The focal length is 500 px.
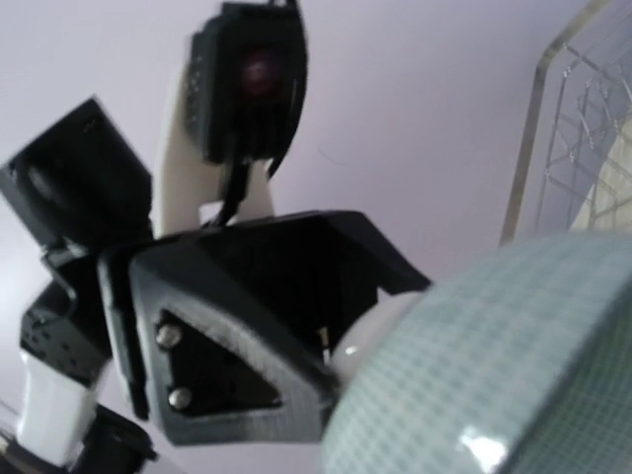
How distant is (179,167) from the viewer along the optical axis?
0.587 feet

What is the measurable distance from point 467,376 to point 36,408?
397 millimetres

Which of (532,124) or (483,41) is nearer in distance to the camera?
(532,124)

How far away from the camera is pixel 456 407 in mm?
60

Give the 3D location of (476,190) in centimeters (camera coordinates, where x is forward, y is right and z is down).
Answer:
(58.5, 19.8, -5.7)

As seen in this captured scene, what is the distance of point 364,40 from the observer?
1.799 feet

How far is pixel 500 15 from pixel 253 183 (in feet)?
1.553

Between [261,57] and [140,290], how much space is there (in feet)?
0.272

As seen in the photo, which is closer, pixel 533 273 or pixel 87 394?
pixel 533 273

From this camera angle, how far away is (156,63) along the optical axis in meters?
0.561

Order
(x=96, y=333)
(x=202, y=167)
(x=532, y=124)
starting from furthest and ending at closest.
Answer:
(x=532, y=124) > (x=96, y=333) > (x=202, y=167)

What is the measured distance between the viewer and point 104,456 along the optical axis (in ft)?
1.445

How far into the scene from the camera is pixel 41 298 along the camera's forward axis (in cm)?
26.7

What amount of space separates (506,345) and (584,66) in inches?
23.92

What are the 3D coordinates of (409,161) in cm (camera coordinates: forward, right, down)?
(58.1, 11.5, -8.9)

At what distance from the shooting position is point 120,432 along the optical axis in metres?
0.462

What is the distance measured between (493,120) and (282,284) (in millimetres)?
464

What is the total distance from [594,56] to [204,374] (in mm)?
595

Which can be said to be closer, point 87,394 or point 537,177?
point 87,394

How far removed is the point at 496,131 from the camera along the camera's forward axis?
567 millimetres

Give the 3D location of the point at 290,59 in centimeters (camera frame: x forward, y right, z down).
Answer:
(16.5, -0.7, -6.0)

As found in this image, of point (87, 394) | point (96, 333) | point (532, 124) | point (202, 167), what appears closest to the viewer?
point (202, 167)

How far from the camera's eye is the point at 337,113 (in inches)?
22.47
